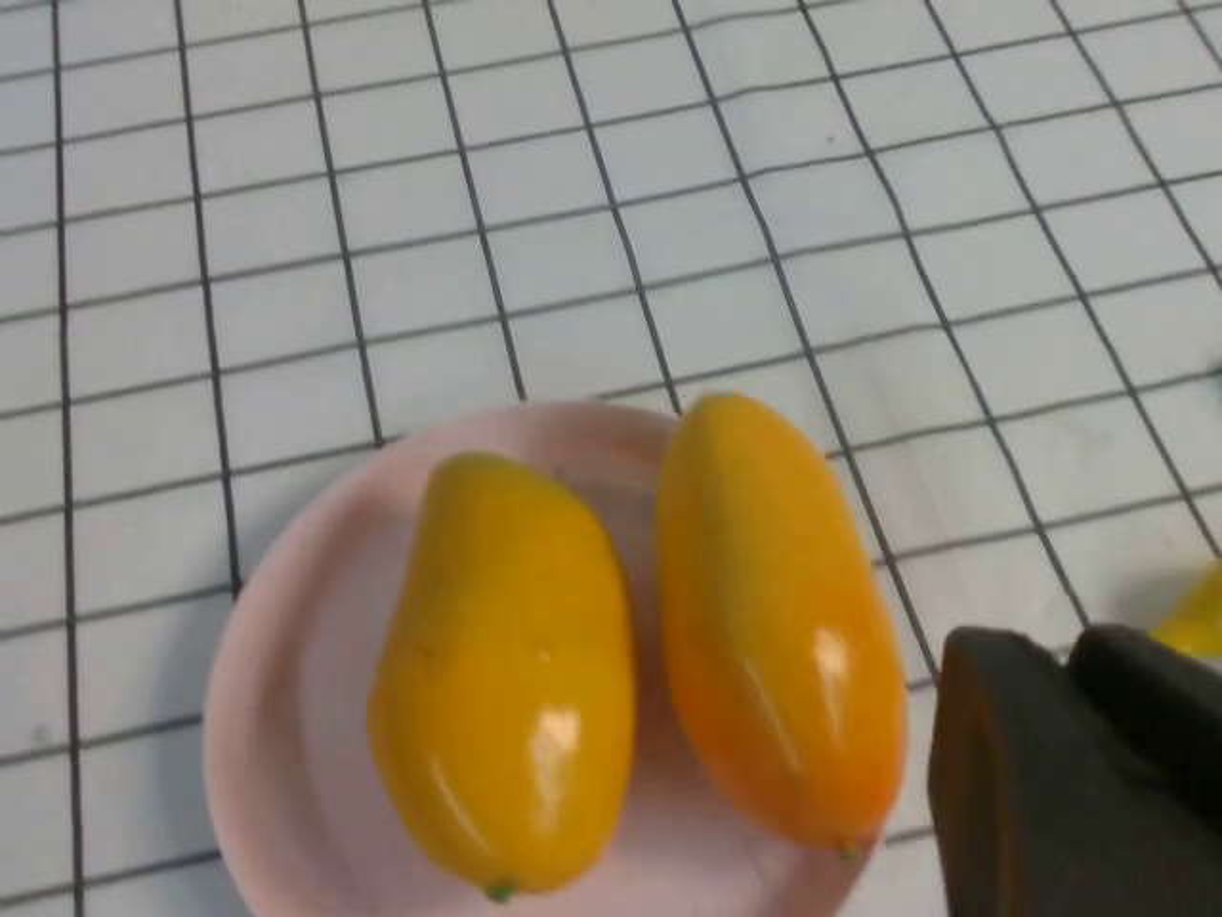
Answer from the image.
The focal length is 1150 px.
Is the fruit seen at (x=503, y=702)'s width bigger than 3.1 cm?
yes
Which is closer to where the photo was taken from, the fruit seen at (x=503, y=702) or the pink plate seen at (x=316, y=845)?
the fruit
